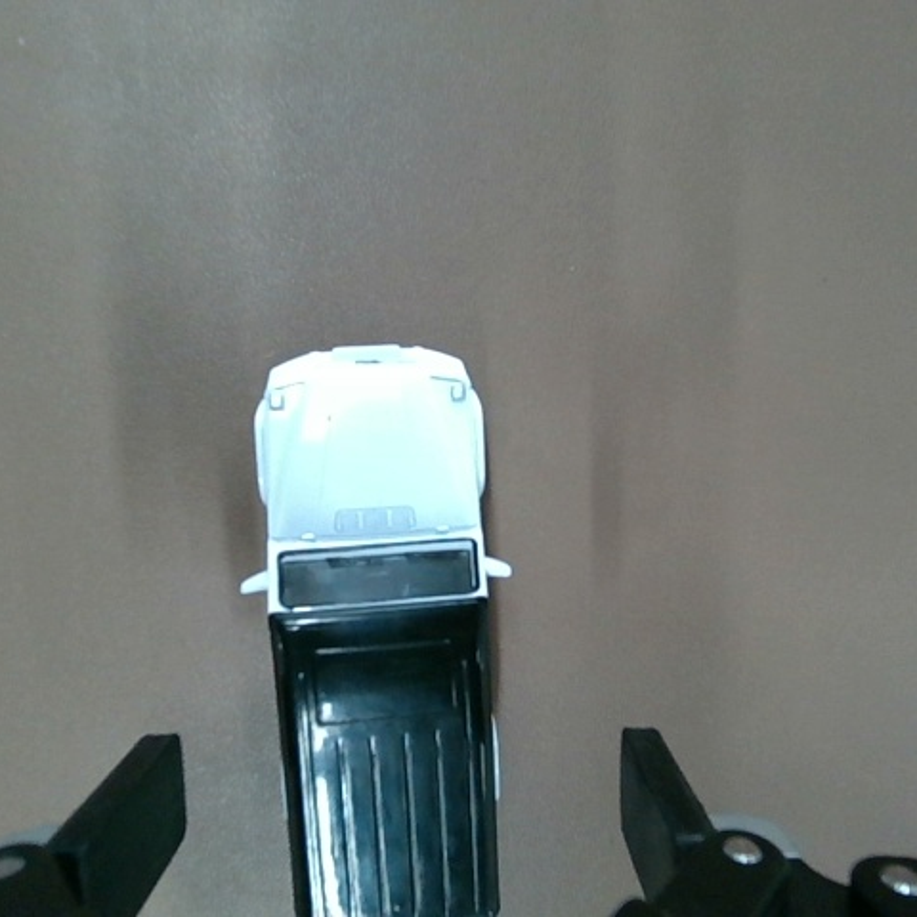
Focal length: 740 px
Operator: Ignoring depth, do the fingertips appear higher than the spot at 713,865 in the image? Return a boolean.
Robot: True
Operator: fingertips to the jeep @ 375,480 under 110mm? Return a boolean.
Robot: True
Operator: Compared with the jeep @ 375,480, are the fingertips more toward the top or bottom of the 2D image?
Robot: Bottom
